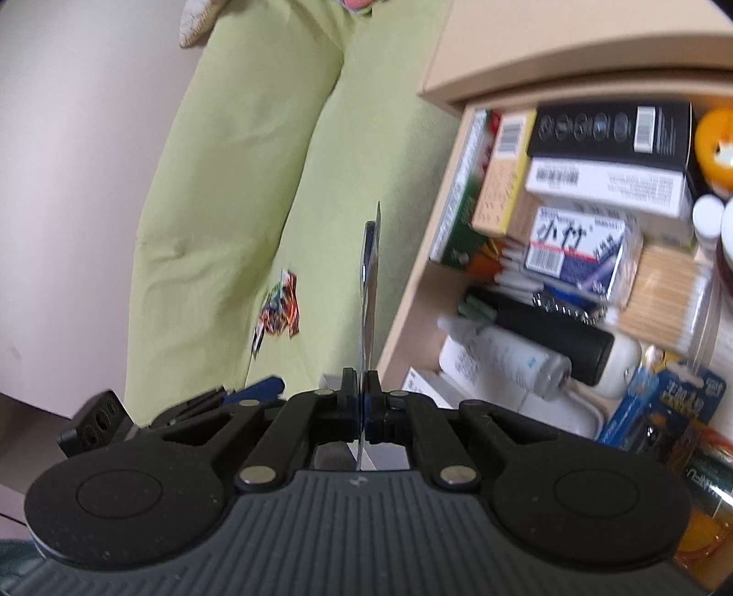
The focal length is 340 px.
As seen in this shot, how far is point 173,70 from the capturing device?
0.870 meters

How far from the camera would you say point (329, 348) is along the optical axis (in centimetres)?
46.9

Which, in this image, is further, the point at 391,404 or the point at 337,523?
the point at 391,404

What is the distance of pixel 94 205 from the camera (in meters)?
0.930

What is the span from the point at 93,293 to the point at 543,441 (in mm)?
1422

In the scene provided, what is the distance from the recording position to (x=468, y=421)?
0.079 m

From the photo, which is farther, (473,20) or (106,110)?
(106,110)

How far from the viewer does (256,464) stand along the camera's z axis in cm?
6.0

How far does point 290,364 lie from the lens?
62.3 centimetres

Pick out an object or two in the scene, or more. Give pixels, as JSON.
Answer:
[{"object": "small colourful packet", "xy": [277, 312]}, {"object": "scissors card", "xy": [370, 275]}]

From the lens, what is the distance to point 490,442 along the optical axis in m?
0.067

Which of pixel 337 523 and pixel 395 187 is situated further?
pixel 395 187

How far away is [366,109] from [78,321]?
4.257ft

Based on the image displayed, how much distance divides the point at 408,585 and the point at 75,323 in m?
1.504

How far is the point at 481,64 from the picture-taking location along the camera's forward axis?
169 millimetres

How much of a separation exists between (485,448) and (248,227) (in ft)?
3.015

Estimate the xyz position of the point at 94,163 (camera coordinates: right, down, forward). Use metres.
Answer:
(-0.953, -0.471, 0.881)

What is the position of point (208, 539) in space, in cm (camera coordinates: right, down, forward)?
(-2.3, 3.7, 3.9)
